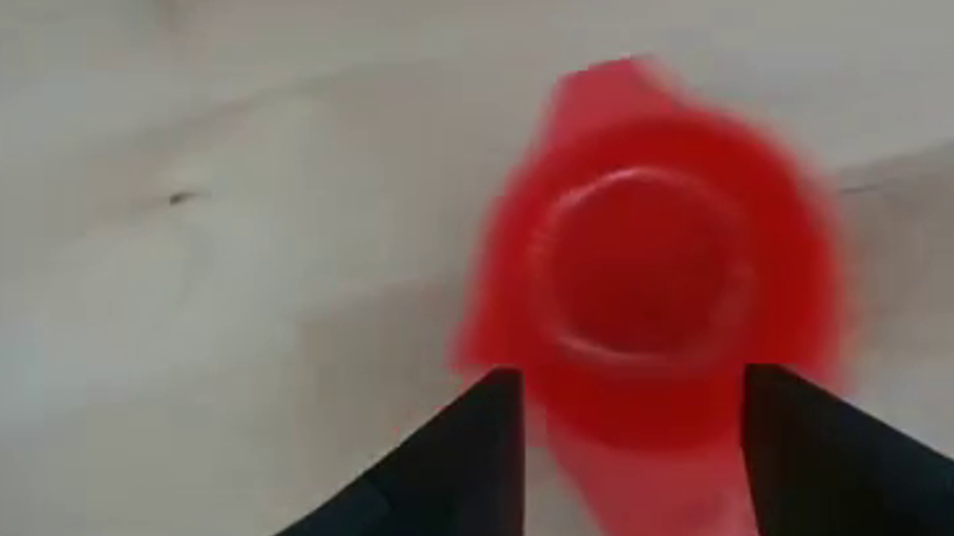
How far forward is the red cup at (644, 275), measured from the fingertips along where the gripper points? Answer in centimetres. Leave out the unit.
4.6
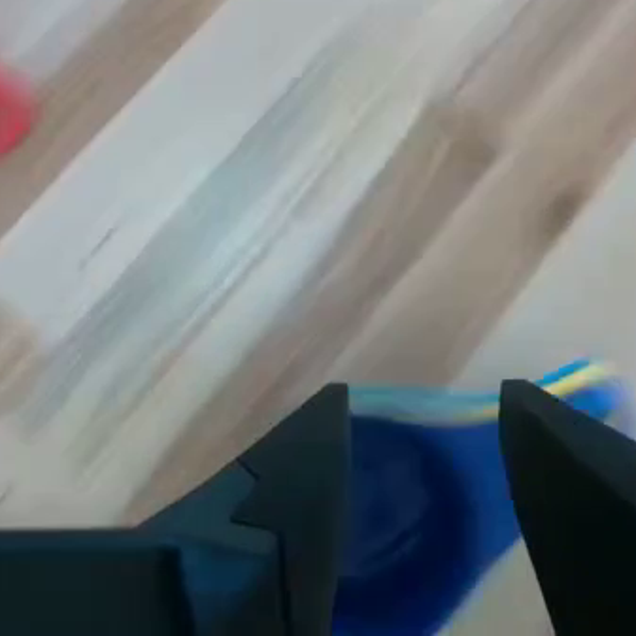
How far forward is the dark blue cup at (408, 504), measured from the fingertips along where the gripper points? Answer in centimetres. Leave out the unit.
11.0
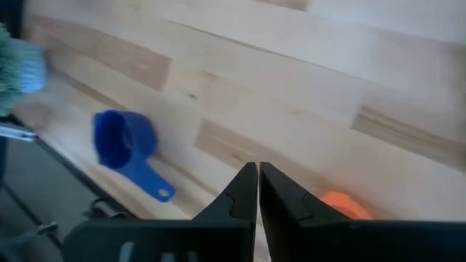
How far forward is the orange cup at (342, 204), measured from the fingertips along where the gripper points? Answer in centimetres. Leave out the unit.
6.7
